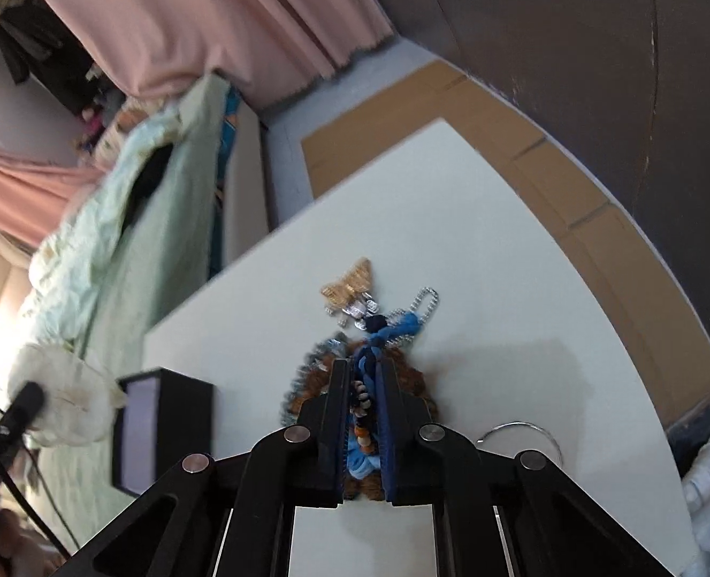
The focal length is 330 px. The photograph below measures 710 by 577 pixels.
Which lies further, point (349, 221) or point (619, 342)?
point (349, 221)

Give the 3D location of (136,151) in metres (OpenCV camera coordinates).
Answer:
(-0.551, -0.342, 0.643)

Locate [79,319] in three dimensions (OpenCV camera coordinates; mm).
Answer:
(-672, 78, 595)

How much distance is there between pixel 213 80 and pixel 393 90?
750 mm

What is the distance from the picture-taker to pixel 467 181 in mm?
208

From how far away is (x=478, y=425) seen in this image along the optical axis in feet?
0.48

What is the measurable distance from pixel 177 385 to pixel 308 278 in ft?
0.46

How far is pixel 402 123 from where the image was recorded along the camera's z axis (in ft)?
3.17

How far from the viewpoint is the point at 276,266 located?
28.0 cm

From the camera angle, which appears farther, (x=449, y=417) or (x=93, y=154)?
(x=93, y=154)

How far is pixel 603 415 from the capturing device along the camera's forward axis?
0.11 metres

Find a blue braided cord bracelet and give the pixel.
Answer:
(381,341)

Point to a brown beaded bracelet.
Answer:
(411, 378)

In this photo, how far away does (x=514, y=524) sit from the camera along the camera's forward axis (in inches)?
2.08

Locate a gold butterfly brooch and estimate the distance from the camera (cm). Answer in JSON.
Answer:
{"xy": [349, 285], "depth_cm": 22.2}

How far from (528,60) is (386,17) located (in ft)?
3.30

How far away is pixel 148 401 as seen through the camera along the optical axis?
265mm

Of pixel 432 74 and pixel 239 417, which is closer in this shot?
pixel 239 417

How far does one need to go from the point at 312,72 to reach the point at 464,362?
1.59 meters

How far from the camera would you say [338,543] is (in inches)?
6.04

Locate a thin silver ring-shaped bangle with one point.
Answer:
(520, 434)

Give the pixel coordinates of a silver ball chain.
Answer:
(418,302)
